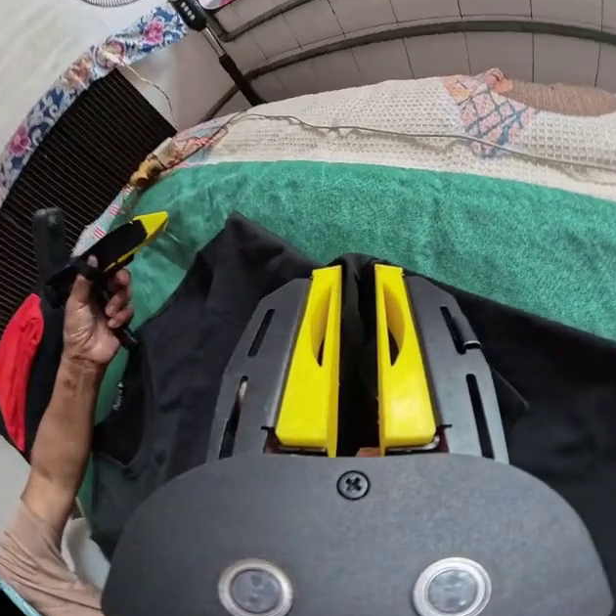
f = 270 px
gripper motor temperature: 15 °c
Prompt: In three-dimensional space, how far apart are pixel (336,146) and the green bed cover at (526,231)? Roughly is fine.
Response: roughly 0.29 m

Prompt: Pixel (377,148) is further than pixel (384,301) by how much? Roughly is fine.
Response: 0.21 m behind.

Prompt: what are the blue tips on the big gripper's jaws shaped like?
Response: they're yellow, not blue, and look like long wedges

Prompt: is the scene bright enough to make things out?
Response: yes, it's lit well enough to see things clearly.

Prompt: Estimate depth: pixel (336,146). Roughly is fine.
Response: 0.35 m.

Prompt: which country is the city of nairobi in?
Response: kenya

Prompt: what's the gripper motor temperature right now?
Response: the gripper motor is at 15 °c.

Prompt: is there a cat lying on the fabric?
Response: no, there's no cat in view.

